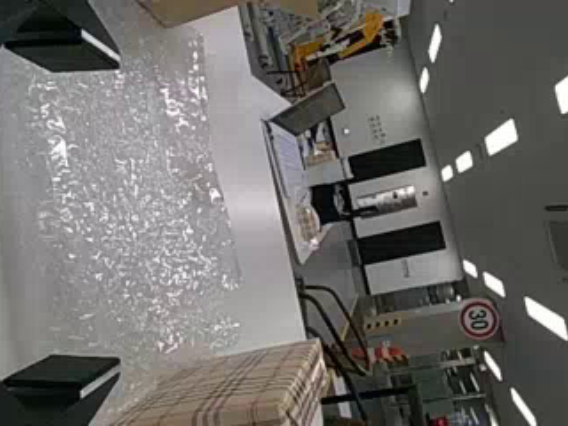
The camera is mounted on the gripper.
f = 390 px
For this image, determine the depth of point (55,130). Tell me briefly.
The distance between the lens and point (55,130) is 8.4 inches.

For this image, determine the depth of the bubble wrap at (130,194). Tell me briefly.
The distance between the lens and the bubble wrap at (130,194) is 10.2 inches.

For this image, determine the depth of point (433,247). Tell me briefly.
The distance between the lens and point (433,247) is 323.4 inches.

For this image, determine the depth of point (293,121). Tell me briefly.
The distance between the lens and point (293,121) is 52.2 inches.

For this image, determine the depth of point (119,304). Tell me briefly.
The distance between the lens and point (119,304) is 8.9 inches.

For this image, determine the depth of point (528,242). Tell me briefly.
The distance between the lens and point (528,242) is 175.1 inches.

